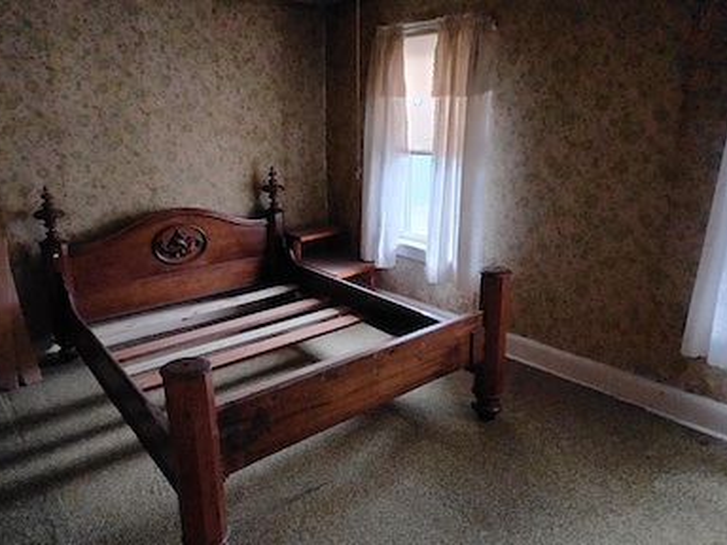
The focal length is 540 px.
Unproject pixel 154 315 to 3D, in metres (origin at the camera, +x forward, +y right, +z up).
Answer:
(2.80, -1.12, -0.23)

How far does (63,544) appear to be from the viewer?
1.62m

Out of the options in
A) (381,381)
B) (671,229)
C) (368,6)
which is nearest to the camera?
(381,381)

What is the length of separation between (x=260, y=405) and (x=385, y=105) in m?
2.16

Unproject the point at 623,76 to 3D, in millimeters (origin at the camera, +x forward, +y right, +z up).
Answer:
(2313, 1077, 816)

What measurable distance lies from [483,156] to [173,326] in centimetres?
180

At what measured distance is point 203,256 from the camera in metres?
3.07

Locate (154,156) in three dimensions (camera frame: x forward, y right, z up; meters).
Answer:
(2.97, -1.18, 0.65)

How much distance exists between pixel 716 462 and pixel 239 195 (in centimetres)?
273

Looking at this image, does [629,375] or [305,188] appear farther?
[305,188]

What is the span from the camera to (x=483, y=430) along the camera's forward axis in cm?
226

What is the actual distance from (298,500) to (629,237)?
1759 millimetres

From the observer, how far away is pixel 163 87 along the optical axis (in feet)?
9.63

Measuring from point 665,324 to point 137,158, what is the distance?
2725 millimetres

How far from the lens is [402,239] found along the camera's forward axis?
11.5 ft

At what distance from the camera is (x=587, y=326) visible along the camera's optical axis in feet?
8.67

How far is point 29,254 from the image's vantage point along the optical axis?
2700 mm

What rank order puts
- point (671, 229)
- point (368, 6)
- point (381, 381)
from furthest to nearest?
point (368, 6)
point (671, 229)
point (381, 381)

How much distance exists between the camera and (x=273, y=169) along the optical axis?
3.31 metres

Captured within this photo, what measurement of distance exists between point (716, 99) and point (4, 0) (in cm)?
305

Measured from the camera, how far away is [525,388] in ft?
8.61

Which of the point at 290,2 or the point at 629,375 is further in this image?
the point at 290,2

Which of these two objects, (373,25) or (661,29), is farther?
(373,25)
